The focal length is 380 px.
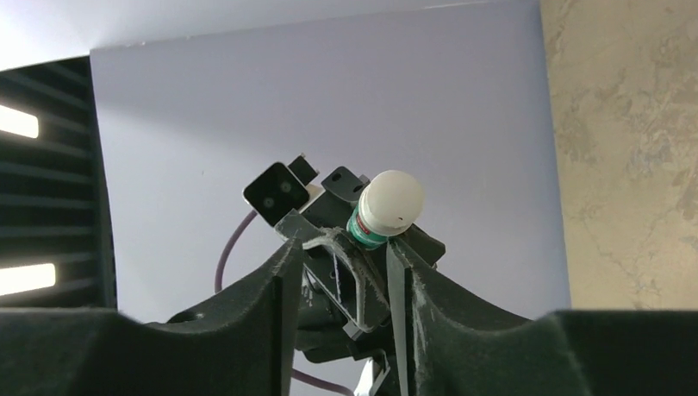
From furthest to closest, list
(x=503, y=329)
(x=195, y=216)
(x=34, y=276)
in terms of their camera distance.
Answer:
(x=34, y=276)
(x=195, y=216)
(x=503, y=329)

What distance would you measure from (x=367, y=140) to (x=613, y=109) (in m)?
0.411

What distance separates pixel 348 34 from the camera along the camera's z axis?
766mm

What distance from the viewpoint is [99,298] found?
2199mm

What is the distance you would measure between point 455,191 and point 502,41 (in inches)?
12.19

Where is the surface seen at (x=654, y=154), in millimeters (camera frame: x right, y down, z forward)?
(363, -51, 440)

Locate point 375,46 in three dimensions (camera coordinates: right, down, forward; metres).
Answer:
(0.053, -0.306, 0.761)

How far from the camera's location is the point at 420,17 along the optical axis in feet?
2.475

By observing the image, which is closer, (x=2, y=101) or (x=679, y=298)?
(x=679, y=298)

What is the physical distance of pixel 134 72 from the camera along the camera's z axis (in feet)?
2.643

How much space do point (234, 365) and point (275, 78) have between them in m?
0.767

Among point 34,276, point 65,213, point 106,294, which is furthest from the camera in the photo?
point 106,294

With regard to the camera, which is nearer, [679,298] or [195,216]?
[679,298]

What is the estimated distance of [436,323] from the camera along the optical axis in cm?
8.7

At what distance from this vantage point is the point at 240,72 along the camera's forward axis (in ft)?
2.575

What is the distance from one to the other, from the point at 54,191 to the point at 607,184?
2.511 metres

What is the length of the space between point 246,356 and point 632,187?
56.4 cm

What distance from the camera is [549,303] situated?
72.2 cm

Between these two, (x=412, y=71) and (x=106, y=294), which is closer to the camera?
(x=412, y=71)

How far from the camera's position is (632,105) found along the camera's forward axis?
0.471 m

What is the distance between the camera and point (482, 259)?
736 millimetres

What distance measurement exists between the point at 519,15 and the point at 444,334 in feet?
2.703

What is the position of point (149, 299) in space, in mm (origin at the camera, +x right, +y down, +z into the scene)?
(-431, 219, 798)
